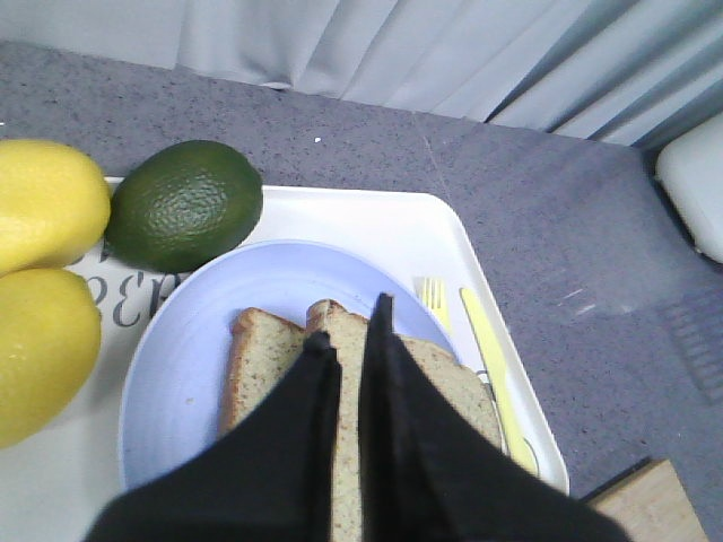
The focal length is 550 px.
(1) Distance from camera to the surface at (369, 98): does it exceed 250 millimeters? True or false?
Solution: True
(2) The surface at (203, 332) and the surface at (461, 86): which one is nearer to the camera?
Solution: surface at (203, 332)
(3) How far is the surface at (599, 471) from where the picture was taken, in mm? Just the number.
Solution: 455
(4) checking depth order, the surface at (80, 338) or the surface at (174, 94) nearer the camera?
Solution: surface at (80, 338)
